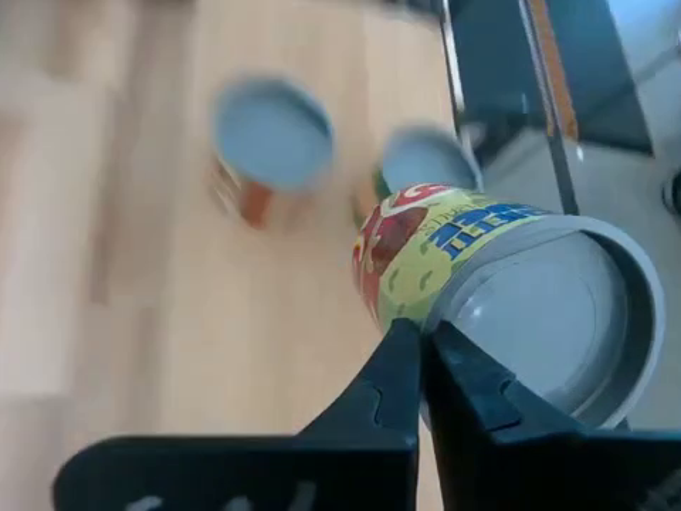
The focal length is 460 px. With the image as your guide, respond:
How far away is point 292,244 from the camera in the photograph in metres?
0.28

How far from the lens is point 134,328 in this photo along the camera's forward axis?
0.940 feet

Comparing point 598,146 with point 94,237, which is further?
point 598,146

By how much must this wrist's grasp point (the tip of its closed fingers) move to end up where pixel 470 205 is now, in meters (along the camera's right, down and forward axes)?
(0.015, -0.033, 0.013)

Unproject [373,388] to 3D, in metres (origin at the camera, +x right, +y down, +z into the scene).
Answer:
(0.005, 0.020, 0.071)

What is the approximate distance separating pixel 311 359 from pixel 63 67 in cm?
26.2

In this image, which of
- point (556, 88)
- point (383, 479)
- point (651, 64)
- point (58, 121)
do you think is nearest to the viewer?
point (383, 479)

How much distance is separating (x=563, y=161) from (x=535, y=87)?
0.32 metres

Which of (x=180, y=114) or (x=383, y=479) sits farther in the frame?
(x=180, y=114)

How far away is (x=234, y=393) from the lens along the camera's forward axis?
248mm

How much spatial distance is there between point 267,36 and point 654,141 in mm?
2137

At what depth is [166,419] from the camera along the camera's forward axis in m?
0.24

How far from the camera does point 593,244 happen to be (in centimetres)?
11.9

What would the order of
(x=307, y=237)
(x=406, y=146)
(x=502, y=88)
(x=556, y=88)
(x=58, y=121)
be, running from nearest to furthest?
(x=406, y=146) < (x=307, y=237) < (x=58, y=121) < (x=502, y=88) < (x=556, y=88)

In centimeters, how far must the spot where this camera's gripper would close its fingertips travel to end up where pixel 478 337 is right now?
2.3

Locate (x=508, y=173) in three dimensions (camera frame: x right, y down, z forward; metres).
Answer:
(0.592, -0.286, 1.580)

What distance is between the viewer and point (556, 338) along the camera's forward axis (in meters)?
0.13

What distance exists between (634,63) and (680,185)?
2.124ft

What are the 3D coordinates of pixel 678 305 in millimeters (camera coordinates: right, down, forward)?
(1268, 189, 1619)

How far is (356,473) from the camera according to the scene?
0.04m

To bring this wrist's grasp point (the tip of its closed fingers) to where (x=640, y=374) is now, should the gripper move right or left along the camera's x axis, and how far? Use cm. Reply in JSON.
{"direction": "right", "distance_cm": 6.6}

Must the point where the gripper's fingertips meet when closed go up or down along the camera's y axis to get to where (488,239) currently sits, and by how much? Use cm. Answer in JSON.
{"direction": "up", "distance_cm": 2.3}

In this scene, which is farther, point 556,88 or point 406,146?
point 556,88

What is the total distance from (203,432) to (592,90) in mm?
2149

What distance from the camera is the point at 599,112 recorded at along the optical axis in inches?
72.51

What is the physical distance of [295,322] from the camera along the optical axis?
270mm

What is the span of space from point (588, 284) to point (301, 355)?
175 millimetres
